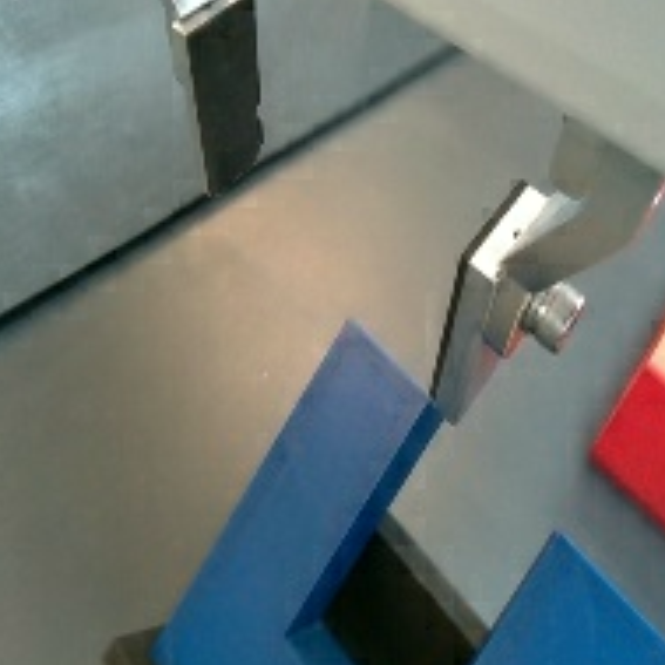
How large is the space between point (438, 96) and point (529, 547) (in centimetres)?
27.9

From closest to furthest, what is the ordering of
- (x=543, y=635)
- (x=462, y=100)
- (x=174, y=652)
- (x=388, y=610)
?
(x=543, y=635)
(x=174, y=652)
(x=388, y=610)
(x=462, y=100)

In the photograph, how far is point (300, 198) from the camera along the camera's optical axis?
1.118 feet

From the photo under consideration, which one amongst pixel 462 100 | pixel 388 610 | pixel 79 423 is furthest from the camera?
pixel 462 100

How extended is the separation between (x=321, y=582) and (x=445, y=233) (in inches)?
8.86

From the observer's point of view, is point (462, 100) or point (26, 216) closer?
point (26, 216)

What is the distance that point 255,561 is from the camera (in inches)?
6.16

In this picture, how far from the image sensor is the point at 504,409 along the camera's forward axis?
0.277 metres

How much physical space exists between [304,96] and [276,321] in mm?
141

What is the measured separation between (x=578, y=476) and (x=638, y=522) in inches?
1.13

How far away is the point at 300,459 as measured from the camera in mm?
157

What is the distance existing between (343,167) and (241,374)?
0.147 m

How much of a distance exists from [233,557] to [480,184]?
0.922ft

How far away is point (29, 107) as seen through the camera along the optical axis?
0.869 feet

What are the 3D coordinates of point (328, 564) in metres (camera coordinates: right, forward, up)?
(-0.001, 0.150, -0.049)

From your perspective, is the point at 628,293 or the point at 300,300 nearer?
the point at 300,300

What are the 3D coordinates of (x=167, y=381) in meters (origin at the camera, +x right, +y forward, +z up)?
(-0.078, 0.255, -0.018)

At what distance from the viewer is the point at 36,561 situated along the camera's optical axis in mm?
202

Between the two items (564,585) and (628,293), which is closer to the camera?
(564,585)

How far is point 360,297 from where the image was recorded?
304 mm

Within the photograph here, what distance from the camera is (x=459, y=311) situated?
118 mm

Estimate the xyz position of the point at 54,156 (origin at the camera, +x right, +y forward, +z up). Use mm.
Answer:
(-139, 270, 66)

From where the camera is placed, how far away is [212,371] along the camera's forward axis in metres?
0.263
